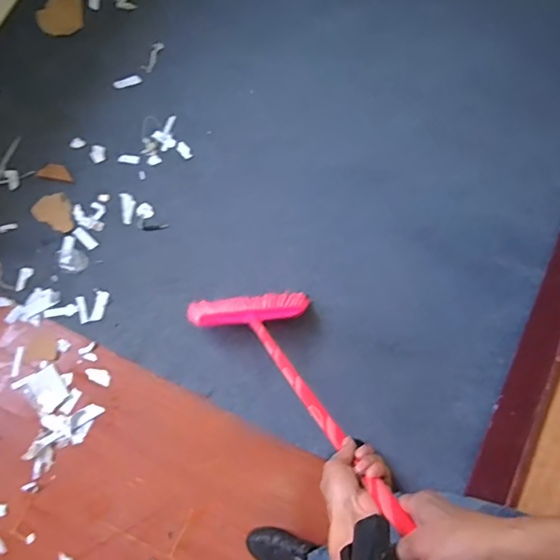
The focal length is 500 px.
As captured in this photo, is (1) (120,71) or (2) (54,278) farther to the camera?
(1) (120,71)

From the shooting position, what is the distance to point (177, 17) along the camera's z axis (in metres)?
1.663

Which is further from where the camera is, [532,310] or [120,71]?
[120,71]

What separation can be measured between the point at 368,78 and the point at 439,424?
112.1cm

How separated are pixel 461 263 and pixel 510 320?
0.210m

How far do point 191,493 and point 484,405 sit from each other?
33.05 inches

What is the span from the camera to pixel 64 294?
4.758 ft

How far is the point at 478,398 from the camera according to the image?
1398 mm

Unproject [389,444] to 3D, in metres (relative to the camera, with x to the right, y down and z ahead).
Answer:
(0.308, 0.463, 1.407)

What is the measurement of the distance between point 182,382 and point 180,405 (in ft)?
0.210

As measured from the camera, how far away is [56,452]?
4.451ft

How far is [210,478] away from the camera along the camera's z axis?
4.421 ft

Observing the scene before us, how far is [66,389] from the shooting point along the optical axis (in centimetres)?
139.6

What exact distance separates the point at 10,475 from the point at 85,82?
1.205m

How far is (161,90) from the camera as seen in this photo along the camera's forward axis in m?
1.618

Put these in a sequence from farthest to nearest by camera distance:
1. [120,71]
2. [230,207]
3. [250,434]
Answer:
[120,71] > [230,207] > [250,434]

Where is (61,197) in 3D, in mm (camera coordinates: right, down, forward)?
(-664, -251, 1519)

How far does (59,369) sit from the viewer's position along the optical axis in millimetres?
1407

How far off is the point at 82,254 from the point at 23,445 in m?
0.552

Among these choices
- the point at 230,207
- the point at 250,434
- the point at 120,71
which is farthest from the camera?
the point at 120,71

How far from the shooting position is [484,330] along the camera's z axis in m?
1.440

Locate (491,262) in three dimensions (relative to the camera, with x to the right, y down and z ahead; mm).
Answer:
(622, -52, 1470)

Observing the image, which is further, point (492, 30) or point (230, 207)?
point (492, 30)
